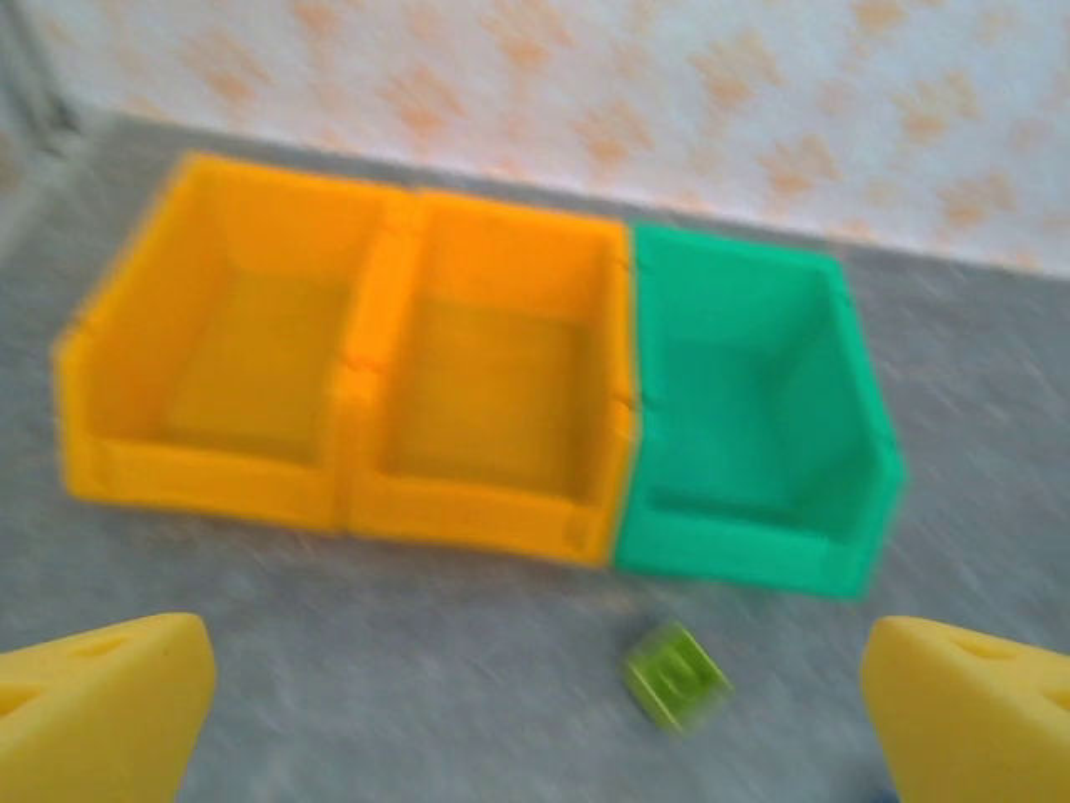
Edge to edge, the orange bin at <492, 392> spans 12.7 centimetres.
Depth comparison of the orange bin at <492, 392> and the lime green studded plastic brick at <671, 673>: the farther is the orange bin.
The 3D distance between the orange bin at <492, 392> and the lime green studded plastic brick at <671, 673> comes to 17.5 centimetres.
